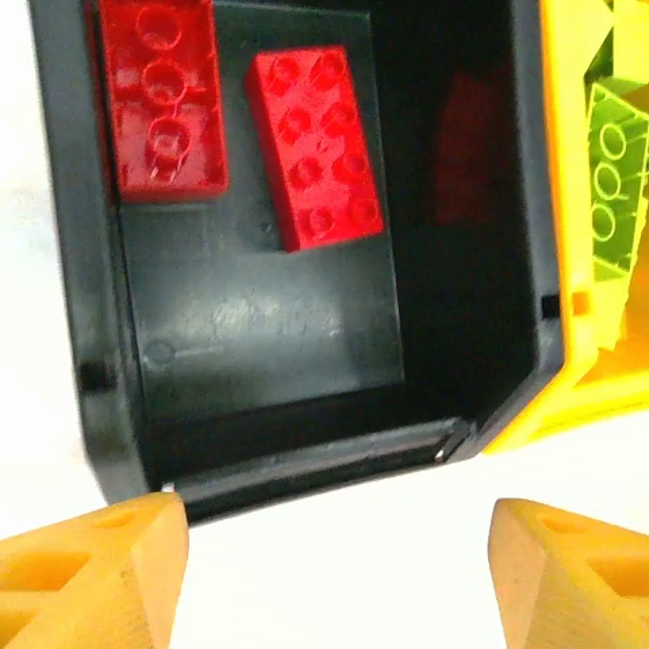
If the arm picks up the red lego seen at 299,88 and sets it down on the lime green lego seen at 621,66, is its sideways motion in the image leftward?
a. no
b. yes
Answer: a
If the red lego seen at 299,88 slides left in the image, does the sideways gap between it and the lime green lego seen at 621,66 get smaller?
a. no
b. yes
Answer: a
